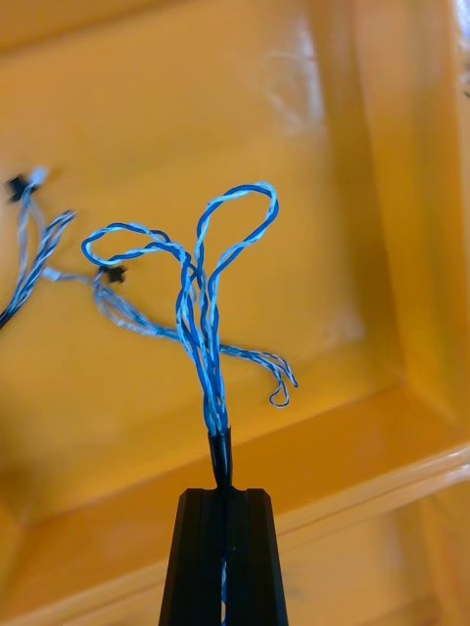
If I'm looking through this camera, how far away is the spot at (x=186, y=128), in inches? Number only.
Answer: 8.2
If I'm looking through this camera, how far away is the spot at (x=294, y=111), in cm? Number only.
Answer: 21.5
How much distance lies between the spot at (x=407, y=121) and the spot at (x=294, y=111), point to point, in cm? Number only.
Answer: 6.1
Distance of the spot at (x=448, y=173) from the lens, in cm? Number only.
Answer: 19.0
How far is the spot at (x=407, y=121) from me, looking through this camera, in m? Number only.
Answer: 0.204
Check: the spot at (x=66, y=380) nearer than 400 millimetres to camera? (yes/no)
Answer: yes
